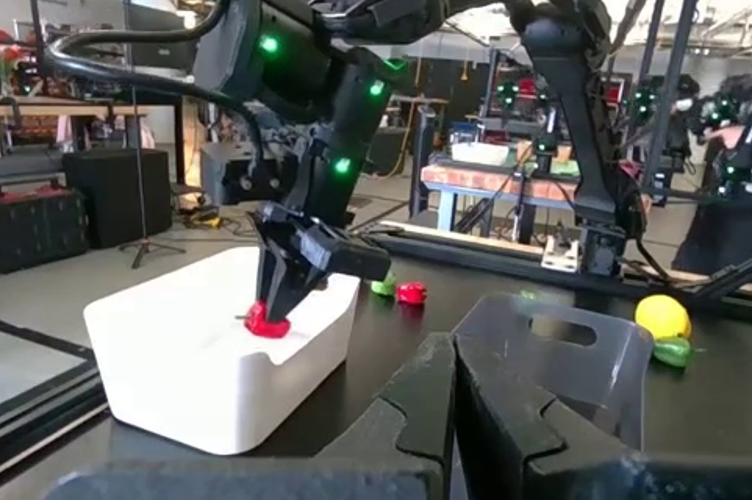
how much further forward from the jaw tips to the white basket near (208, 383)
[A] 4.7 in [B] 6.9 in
[B] 6.9 in
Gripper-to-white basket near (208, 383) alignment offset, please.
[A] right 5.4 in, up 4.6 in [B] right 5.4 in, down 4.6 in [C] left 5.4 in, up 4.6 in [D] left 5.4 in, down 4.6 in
[D] left 5.4 in, down 4.6 in
